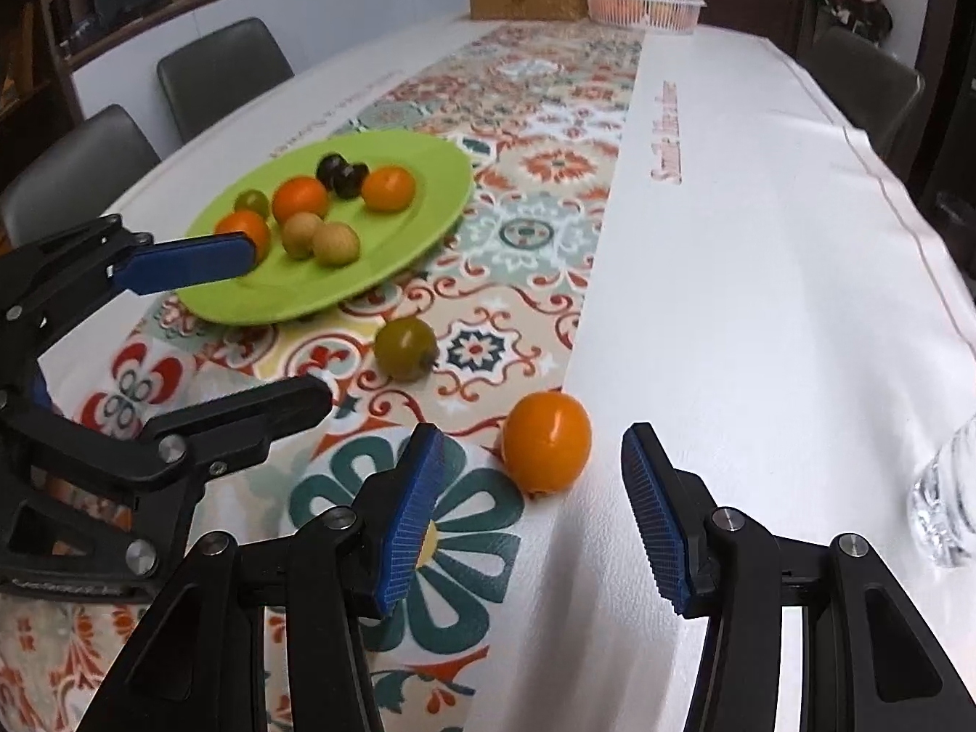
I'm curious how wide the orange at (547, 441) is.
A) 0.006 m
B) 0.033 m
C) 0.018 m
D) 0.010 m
B)

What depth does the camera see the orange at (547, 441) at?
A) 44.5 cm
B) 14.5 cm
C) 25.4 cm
B)

